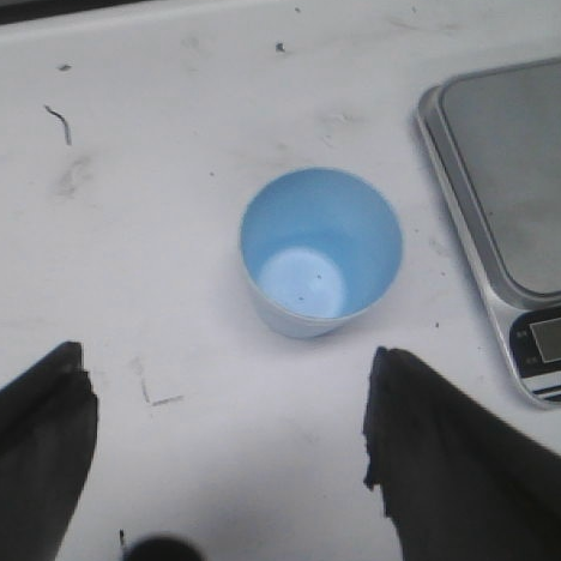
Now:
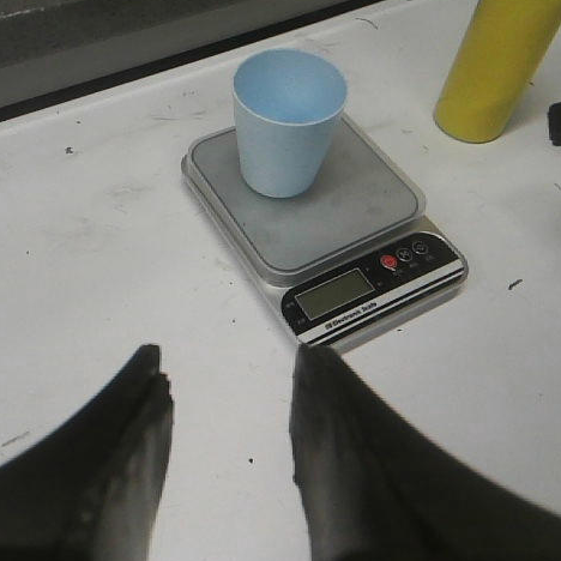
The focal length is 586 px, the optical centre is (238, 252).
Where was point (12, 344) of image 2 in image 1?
[180, 285]
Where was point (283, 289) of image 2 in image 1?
[518, 310]
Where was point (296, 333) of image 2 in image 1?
[522, 374]
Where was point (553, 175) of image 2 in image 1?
out of view
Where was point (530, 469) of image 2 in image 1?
out of view
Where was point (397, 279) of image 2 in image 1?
out of view
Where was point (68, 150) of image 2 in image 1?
[279, 47]
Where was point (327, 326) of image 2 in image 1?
out of view
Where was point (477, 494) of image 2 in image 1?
on the gripper
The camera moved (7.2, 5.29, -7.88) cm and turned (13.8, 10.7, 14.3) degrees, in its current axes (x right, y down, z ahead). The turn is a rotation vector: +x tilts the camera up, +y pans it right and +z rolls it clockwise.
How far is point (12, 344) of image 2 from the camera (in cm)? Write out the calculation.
Same point in image 1: (180, 285)
Lens distortion: small
Corrected for the turn = (180, 285) rotated by (-13.8, -10.7, -14.3) degrees = (91, 464)
Shift in y = 464 - 344 = 120 px
Pixels from centre = 464 - 252 = 212 px
Depth = (focal length · move down - pixels from centre · move ahead) / shift = (586 · 5.29 - 212 · (-7.88)) / 120 = (3099.94 - (-1670.56)) / 120 = 4770.5 / 120 = 39.8 cm
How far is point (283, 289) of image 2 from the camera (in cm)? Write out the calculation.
Same point in image 1: (518, 310)
Lens distortion: small
Corrected for the turn = (518, 310) rotated by (-13.8, -10.7, -14.3) degrees = (424, 391)
Shift in x = 424 - 283 = 141 px
Pixels from centre = 424 - 238 = 186 px
Depth = (focal length · move right - pixels from centre · move ahead) / shift = (586 · 7.2 - 186 · (-7.88)) / 141 = (4219.2 - (-1465.68)) / 141 = 5684.88 / 141 = 40.3 cm
